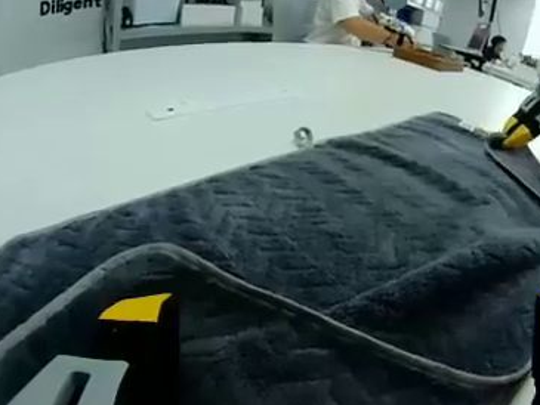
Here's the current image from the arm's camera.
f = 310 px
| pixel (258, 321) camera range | 6.3in |
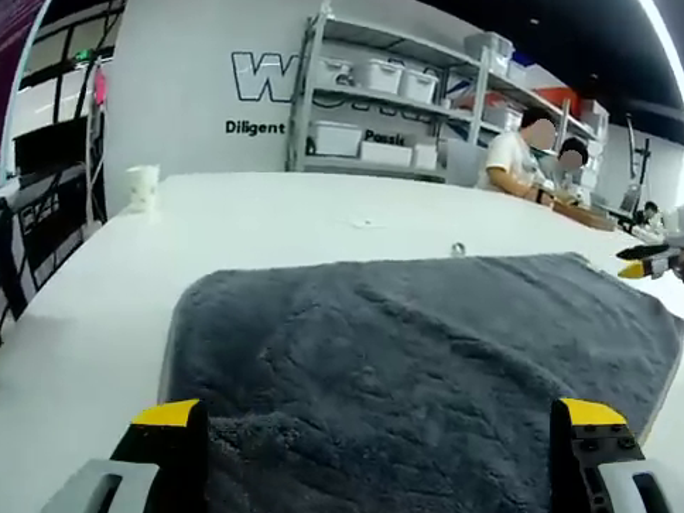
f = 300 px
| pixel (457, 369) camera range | 7.5in |
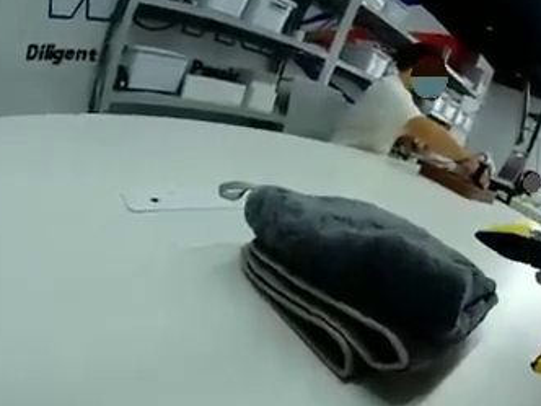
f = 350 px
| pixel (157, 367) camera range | 6.3in |
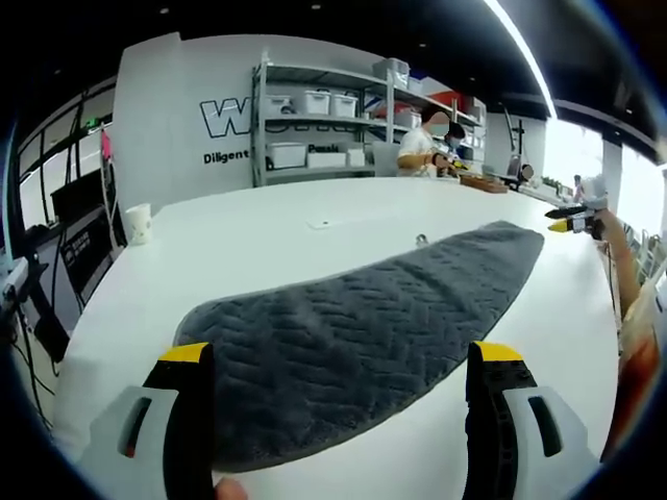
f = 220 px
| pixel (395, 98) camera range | 105.2in |
